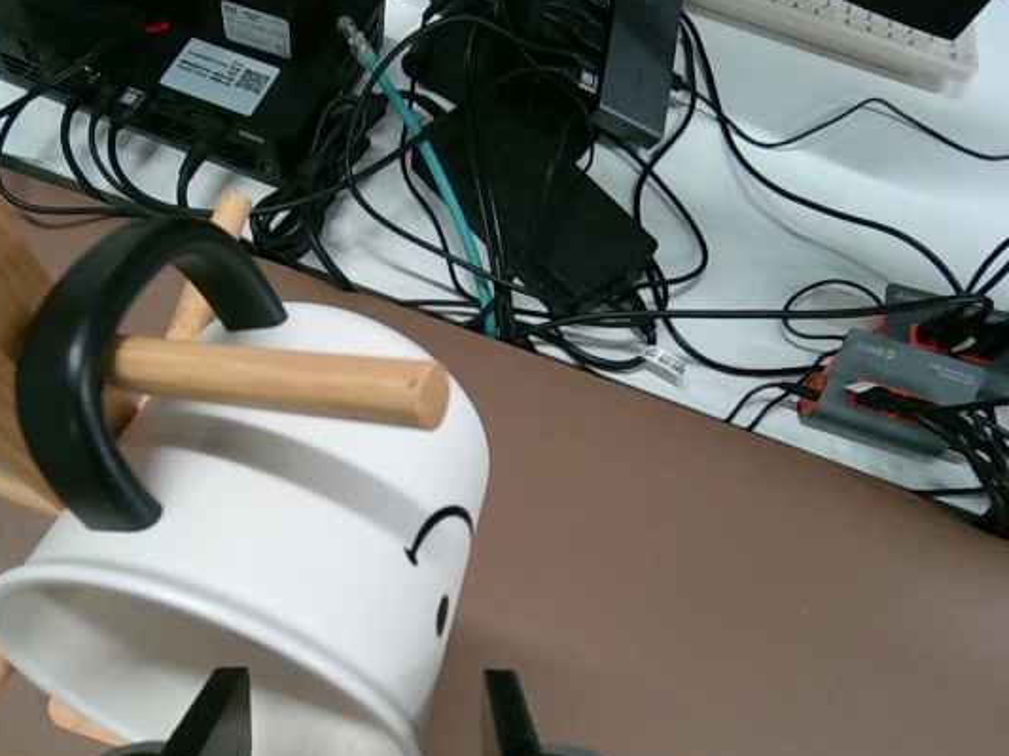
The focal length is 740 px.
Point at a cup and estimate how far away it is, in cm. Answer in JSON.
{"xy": [303, 556], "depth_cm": 12.5}
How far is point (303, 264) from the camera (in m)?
0.52
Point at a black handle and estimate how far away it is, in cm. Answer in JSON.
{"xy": [65, 353], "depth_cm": 11.4}
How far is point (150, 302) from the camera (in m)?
0.49
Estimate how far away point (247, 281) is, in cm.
15.2
